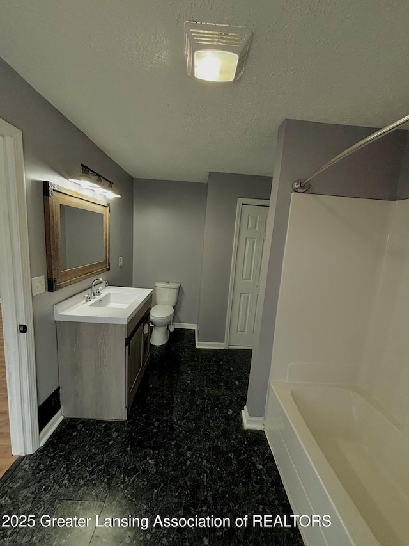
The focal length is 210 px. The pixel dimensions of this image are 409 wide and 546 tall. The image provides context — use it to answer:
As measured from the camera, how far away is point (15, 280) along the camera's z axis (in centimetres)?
123

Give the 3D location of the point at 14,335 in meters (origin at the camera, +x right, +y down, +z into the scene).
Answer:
(-1.14, 0.37, 1.27)

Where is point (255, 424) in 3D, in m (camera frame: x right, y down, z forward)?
(0.43, 1.26, 1.76)

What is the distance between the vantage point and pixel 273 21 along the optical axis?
0.77 meters

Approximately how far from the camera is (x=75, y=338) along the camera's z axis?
1.61 meters

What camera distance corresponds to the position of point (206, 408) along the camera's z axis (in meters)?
1.91

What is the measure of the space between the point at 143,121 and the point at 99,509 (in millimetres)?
2420

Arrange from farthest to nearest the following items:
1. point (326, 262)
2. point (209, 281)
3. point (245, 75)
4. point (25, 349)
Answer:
point (209, 281)
point (326, 262)
point (25, 349)
point (245, 75)

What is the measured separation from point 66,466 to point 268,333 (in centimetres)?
162

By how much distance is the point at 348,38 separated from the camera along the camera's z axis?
82 cm

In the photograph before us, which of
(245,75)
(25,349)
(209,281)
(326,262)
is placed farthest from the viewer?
(209,281)

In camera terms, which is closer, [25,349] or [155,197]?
[25,349]

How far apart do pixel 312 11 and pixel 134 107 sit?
3.40ft

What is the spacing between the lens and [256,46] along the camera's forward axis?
88 centimetres

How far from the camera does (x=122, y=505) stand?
1184 mm

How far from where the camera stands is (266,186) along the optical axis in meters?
2.68

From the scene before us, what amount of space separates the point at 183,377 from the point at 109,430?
0.84 m

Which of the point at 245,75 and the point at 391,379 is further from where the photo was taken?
the point at 391,379

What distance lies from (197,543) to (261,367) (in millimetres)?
993

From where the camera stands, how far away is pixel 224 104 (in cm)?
126

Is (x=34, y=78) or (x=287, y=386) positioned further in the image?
(x=287, y=386)

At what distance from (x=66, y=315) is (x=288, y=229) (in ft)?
5.71

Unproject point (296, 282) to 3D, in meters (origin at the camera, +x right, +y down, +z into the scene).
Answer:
(0.68, 0.07, 1.56)
